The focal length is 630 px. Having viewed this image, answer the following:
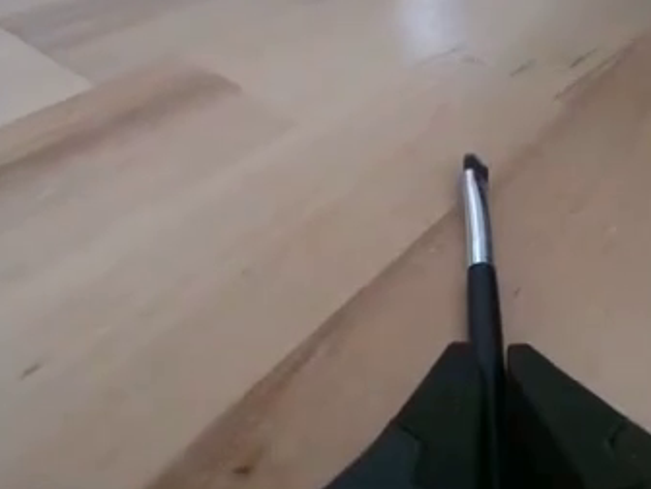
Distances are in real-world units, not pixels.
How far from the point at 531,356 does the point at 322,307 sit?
0.144ft

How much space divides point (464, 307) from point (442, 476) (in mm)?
65

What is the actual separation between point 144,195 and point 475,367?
0.086m

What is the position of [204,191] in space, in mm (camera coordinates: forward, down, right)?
(147, -12, -26)

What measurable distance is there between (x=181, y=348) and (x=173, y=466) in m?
0.022

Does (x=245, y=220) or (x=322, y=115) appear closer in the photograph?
(x=245, y=220)

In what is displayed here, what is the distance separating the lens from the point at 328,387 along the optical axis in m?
0.110

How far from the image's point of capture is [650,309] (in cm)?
12.1

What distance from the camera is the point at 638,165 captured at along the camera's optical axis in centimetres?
15.7

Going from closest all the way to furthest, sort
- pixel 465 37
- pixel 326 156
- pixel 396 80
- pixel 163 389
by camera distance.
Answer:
pixel 163 389
pixel 326 156
pixel 396 80
pixel 465 37

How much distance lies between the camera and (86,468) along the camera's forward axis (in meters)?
0.101

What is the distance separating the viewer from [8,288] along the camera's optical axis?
12.6 centimetres

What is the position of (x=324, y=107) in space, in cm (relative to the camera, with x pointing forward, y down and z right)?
(17.1, -3.6, 0.0)

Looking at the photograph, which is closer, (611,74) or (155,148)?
(155,148)

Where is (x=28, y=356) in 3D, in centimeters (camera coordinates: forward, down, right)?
(11.6, 1.9, -5.0)

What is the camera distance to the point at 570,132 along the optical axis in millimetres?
167

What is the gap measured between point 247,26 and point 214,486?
146mm

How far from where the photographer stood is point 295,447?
10.2 cm

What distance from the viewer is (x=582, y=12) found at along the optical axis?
0.224m

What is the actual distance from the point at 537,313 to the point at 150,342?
73 millimetres

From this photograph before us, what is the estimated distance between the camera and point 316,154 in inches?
6.21

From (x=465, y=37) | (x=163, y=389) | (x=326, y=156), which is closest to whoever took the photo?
(x=163, y=389)
